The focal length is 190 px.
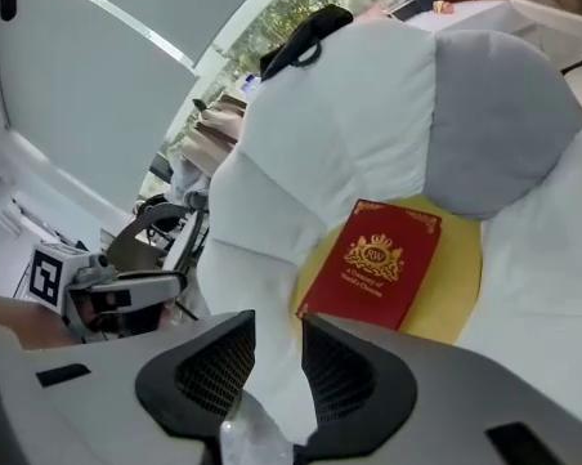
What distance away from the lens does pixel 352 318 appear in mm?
312

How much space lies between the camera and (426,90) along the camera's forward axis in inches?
9.44

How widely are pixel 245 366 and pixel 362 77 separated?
41.7cm

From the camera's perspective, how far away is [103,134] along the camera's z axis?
2.704 feet

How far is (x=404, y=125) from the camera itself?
0.290m

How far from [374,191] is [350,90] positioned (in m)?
0.210

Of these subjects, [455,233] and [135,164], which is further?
[135,164]

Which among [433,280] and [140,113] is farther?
[140,113]

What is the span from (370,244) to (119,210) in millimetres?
2219

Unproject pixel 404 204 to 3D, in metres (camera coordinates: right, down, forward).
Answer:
(0.244, -0.057, 0.385)

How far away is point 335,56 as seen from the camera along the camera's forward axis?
275 mm

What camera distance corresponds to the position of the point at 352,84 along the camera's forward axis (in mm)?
288

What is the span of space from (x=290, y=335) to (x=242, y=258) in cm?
22.1

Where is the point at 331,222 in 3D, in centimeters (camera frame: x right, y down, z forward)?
(10.2, -2.5, 48.3)

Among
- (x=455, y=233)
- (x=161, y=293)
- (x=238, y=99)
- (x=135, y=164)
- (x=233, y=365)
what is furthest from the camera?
(x=135, y=164)

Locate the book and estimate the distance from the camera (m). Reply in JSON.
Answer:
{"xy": [374, 263], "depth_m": 0.328}

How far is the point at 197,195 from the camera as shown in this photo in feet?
2.847

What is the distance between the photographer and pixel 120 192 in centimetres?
132.4
